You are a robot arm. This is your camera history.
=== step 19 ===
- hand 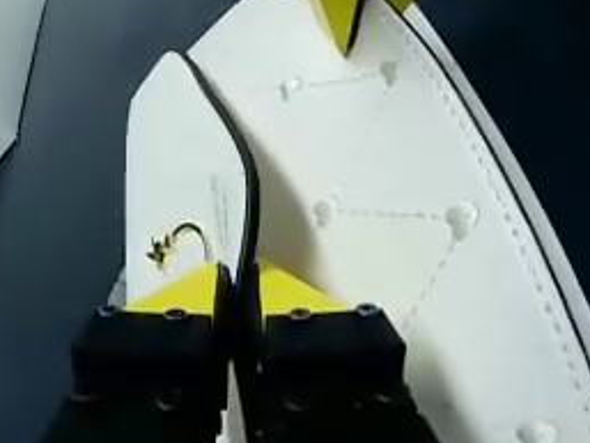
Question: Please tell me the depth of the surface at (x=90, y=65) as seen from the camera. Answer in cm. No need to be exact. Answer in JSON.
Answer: {"value_cm": 40}

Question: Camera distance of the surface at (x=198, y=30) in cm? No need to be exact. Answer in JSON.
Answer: {"value_cm": 30}

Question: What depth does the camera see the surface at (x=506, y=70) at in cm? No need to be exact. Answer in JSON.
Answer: {"value_cm": 16}

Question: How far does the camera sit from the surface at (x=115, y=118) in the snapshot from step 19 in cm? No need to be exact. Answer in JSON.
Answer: {"value_cm": 33}

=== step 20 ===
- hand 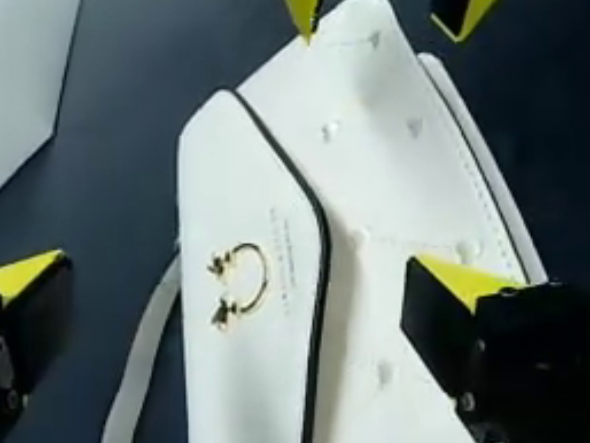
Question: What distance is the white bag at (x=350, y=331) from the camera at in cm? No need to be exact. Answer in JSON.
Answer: {"value_cm": 15}

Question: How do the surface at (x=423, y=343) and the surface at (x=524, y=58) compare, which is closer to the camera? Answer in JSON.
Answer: {"value": "surface at (x=423, y=343)"}

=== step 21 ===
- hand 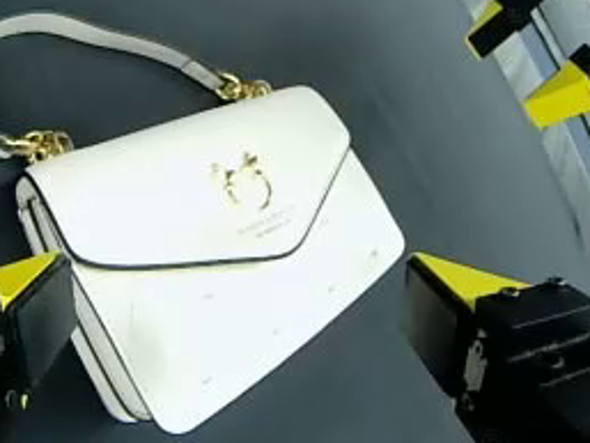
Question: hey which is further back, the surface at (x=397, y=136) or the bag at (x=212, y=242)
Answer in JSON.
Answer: {"value": "surface at (x=397, y=136)"}

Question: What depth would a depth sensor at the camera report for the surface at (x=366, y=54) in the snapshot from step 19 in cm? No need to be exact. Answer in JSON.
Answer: {"value_cm": 14}

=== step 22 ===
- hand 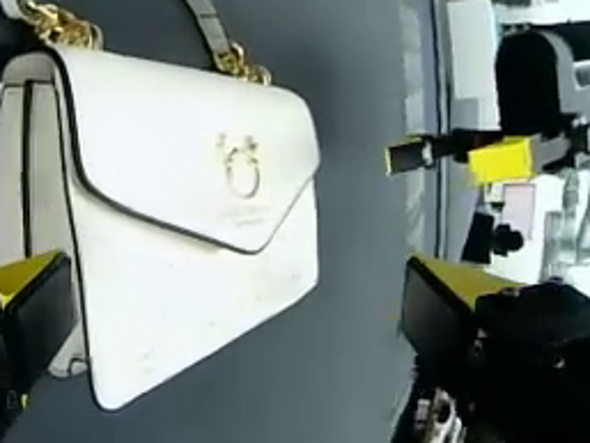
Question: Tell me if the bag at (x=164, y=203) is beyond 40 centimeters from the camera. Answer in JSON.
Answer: {"value": false}

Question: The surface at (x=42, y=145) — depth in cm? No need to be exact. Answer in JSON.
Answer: {"value_cm": 15}

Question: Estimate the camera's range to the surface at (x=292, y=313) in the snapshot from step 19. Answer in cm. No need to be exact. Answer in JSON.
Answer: {"value_cm": 9}

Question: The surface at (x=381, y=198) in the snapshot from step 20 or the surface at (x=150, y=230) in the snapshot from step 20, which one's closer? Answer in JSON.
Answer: {"value": "surface at (x=381, y=198) in the snapshot from step 20"}

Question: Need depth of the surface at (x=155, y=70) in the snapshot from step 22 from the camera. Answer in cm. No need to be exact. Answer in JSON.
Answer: {"value_cm": 19}

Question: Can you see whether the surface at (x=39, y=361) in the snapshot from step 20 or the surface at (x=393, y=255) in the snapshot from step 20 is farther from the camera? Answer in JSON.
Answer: {"value": "surface at (x=393, y=255) in the snapshot from step 20"}

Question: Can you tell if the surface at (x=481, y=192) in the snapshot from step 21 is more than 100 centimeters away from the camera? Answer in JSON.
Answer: {"value": false}

